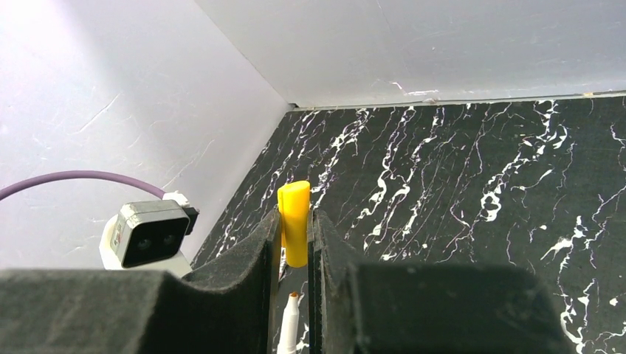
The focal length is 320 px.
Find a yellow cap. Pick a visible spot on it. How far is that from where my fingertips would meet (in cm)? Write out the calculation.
Where the fingertips would meet: at (295, 217), depth ≈ 14.9 cm
Yellow cap: at (294, 192), depth ≈ 13.6 cm
Forward = object depth − fingertip depth = 13.6 − 14.9 = -1.3 cm
Right of the fingertips ≈ 0.0 cm
Down from the fingertips ≈ -1.2 cm
Straight-line distance = √(forward² + right² + down²) = √((-1.3)² + 0.0² + (-1.2)²) = 1.8 cm
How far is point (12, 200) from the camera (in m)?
0.541
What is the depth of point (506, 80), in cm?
48.0
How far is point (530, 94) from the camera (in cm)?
46.4
